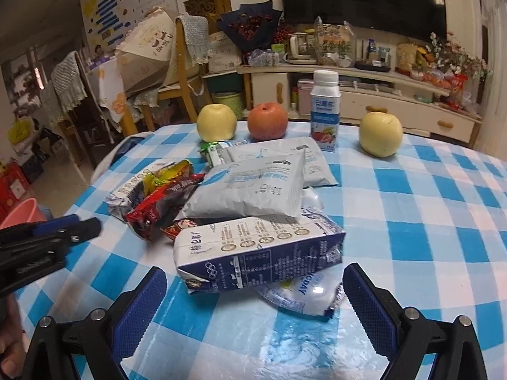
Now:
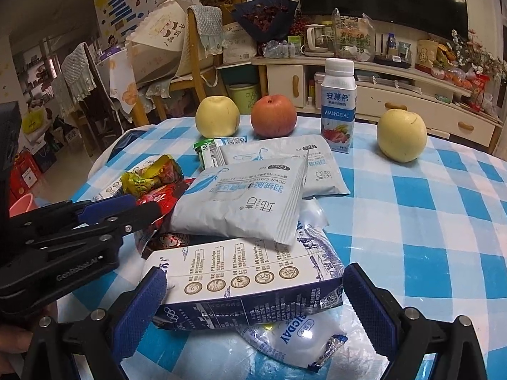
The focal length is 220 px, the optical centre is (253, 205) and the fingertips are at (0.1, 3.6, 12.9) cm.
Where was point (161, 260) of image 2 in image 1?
[193, 234]
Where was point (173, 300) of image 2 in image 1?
[213, 256]
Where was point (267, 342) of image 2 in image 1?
[288, 297]
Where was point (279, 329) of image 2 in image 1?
[295, 285]
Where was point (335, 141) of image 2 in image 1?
[323, 141]
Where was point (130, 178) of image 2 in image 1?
[151, 178]
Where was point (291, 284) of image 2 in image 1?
[306, 237]
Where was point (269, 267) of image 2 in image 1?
[286, 230]
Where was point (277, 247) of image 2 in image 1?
[288, 219]
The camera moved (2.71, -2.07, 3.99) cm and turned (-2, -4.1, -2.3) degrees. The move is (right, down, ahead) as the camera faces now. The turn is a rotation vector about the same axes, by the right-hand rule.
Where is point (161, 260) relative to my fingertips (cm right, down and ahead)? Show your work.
Match in image 1: (193, 234)
Lens distortion: too large to triangulate
Estimated depth ≈ 14.0 cm
Right of the camera ≈ -6.4 cm
Down from the camera ≈ 3.8 cm
Offset = (right, down, depth) - fingertips = (-6.4, 3.8, 14.0) - (0.1, 3.6, 12.9) = (-6.5, 0.2, 1.1) cm
If I closed now, would that point be between the fingertips? no
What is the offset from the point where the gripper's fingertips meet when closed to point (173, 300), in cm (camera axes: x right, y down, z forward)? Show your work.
Match in image 1: (213, 256)
Lens distortion: too large to triangulate
Estimated depth ≈ 11.1 cm
Right of the camera ≈ -4.6 cm
Down from the camera ≈ 5.4 cm
Offset = (right, down, depth) - fingertips = (-4.6, 5.4, 11.1) - (0.1, 3.6, 12.9) = (-4.7, 1.8, -1.8) cm
If I closed now, would that point be between the fingertips? maybe
